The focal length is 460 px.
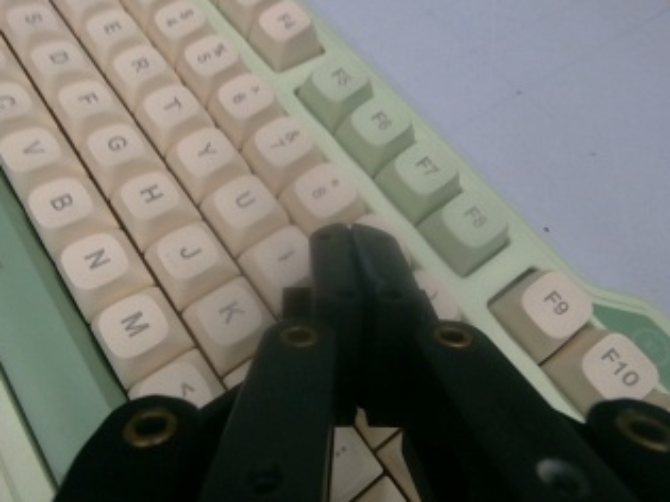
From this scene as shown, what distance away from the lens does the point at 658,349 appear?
120 mm

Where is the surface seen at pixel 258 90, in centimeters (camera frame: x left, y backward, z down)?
(2.2, -13.2, -4.6)

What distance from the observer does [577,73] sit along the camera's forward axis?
227mm

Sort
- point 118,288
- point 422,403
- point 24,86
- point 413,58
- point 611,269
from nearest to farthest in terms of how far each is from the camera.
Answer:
1. point 422,403
2. point 118,288
3. point 24,86
4. point 611,269
5. point 413,58

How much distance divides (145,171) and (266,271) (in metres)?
0.04

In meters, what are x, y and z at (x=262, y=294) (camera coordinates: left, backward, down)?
(0.018, -0.111, 0.011)

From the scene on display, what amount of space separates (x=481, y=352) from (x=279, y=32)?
0.12m

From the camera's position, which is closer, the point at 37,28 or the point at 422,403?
the point at 422,403

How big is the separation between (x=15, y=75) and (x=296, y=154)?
8.5 cm

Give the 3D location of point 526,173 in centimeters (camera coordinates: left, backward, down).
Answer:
(-7.6, -18.8, -3.1)

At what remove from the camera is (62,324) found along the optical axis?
0.10 meters

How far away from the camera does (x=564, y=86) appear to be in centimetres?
22.0

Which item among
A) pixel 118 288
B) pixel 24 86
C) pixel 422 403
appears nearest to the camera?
pixel 422 403

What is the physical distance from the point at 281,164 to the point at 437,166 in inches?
1.65

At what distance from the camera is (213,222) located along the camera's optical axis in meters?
0.12

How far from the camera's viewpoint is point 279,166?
0.12m

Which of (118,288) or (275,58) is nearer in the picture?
(118,288)

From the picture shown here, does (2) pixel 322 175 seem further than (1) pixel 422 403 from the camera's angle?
Yes

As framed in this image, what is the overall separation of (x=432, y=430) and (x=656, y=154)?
20.2 centimetres

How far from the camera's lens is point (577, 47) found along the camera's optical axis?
0.24 metres

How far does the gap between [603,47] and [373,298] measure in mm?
237

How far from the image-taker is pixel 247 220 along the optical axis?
116 mm

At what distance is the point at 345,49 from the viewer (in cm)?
15.7
